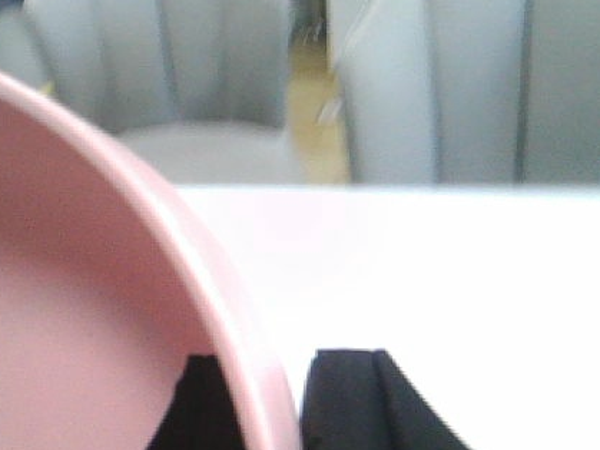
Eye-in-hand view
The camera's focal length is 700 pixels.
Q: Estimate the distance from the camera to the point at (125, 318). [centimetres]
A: 14.3 centimetres
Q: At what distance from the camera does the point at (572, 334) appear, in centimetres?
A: 41.6 centimetres
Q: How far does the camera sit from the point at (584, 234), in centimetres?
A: 50.7 centimetres
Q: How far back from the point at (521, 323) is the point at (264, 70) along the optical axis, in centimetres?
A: 92.4 centimetres
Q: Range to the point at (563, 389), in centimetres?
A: 38.0 centimetres
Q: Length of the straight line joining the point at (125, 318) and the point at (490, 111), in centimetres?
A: 89.6 centimetres
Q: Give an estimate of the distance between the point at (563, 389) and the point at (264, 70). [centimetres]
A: 106.3 centimetres
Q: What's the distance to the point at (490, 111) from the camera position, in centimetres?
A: 97.1 centimetres
